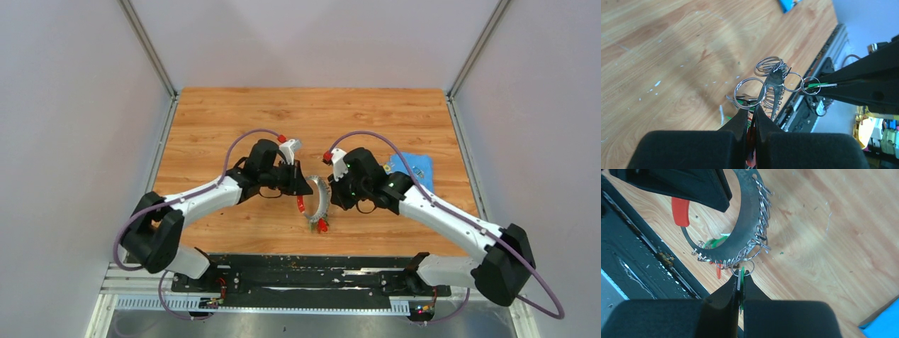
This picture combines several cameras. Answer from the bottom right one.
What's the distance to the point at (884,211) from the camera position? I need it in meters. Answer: approximately 0.220m
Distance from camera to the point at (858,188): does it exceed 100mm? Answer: yes
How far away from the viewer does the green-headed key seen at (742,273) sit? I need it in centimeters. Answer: approximately 12.8cm
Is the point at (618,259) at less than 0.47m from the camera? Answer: yes
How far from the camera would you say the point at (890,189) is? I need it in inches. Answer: approximately 8.5in
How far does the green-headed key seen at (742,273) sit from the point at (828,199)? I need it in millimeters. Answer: approximately 192mm
